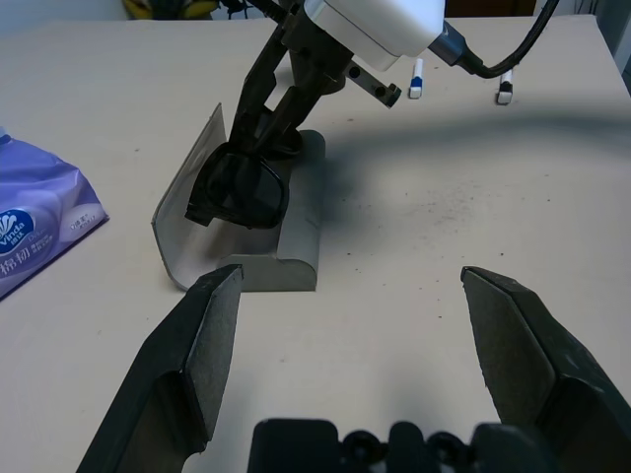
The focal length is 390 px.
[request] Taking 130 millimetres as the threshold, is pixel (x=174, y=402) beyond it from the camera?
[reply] No
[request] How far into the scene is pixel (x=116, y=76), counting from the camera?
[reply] ~56.3 centimetres
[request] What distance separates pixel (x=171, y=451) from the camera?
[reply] ~7.5 centimetres
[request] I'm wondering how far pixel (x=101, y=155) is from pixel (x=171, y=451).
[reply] ~36.6 centimetres
